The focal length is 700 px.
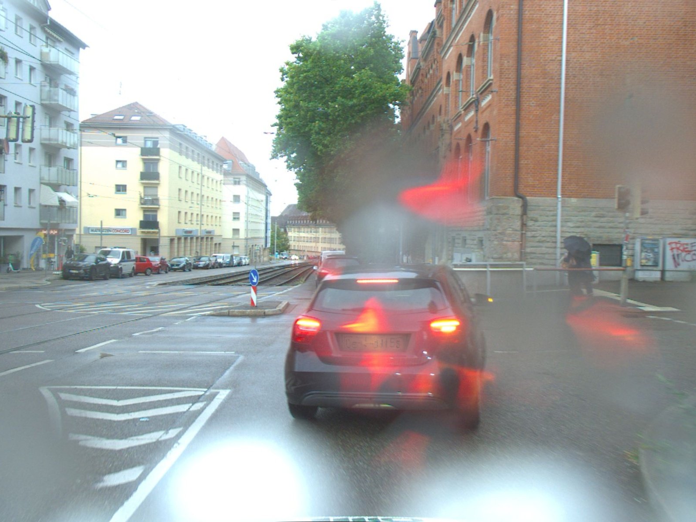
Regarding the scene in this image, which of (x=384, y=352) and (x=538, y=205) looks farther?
(x=538, y=205)

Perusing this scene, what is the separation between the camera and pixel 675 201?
25.4 metres

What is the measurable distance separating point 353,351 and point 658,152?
22.9 meters

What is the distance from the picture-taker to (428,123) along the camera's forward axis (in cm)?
5501

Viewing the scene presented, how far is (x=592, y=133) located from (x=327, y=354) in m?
22.0

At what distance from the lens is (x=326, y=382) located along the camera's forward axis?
599cm

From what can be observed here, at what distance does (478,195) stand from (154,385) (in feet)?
73.7

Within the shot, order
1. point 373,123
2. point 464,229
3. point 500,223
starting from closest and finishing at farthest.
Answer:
point 500,223, point 464,229, point 373,123

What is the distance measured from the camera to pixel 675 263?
2502cm

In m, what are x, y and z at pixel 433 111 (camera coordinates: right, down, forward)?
(6.31, -10.60, 52.29)

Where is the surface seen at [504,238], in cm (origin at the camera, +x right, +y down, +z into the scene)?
(562, -78, 2534)

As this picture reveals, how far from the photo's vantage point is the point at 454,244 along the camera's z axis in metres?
35.1

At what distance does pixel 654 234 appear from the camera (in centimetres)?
2497

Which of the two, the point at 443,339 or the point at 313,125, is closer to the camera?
the point at 443,339

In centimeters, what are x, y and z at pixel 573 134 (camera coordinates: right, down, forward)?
(806, -434, 2535)

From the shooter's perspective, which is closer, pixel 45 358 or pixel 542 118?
pixel 45 358

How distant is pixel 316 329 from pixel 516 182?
20759 mm

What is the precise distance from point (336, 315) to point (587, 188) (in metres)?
21.6

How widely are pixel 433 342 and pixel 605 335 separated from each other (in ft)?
26.7

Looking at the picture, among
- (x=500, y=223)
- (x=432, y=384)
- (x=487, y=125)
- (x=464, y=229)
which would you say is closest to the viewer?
(x=432, y=384)

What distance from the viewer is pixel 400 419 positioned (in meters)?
5.82

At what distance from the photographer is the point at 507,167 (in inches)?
999

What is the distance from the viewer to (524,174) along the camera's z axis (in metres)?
25.4
